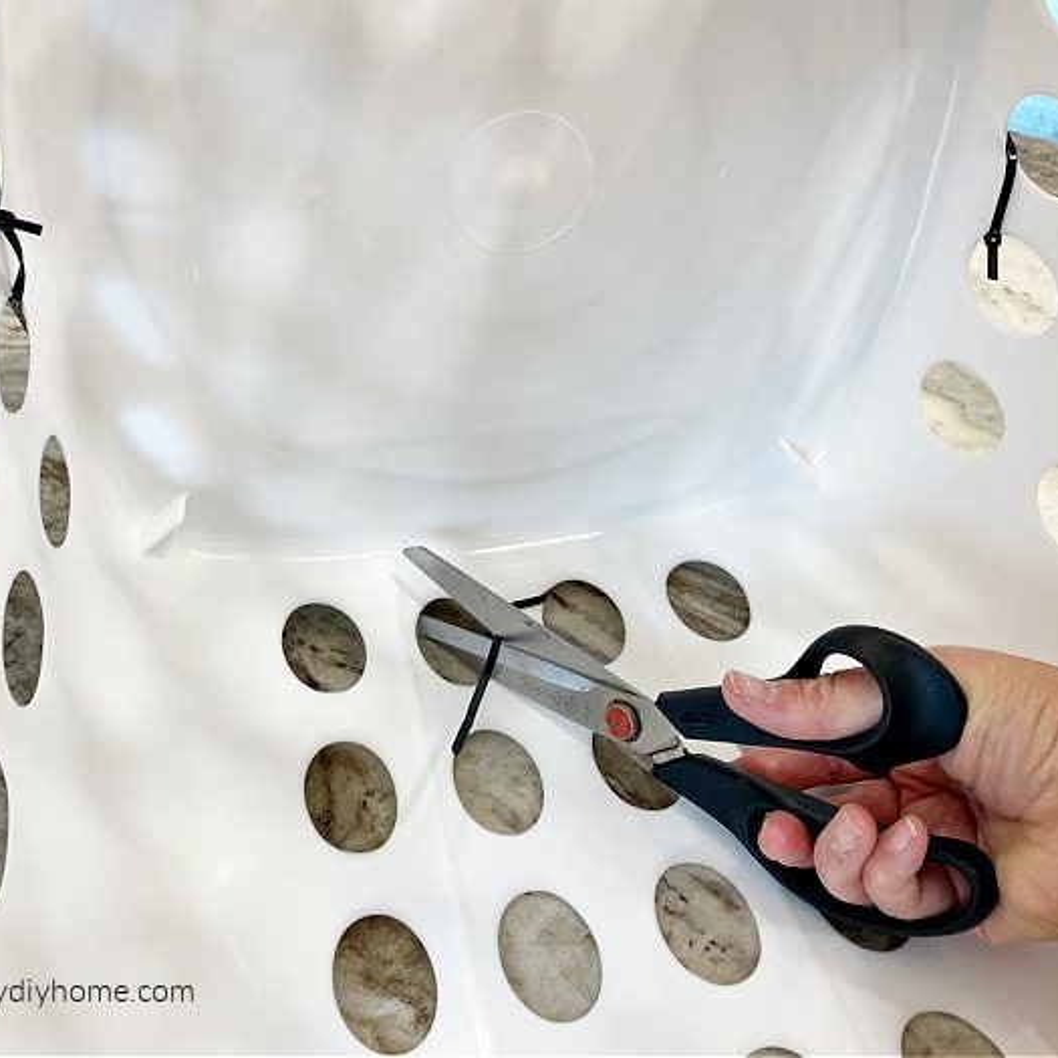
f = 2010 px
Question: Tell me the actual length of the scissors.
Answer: 20.0 centimeters

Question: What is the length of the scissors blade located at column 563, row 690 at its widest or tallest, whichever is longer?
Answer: 9.7 centimeters

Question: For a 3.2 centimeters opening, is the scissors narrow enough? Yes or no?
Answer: no

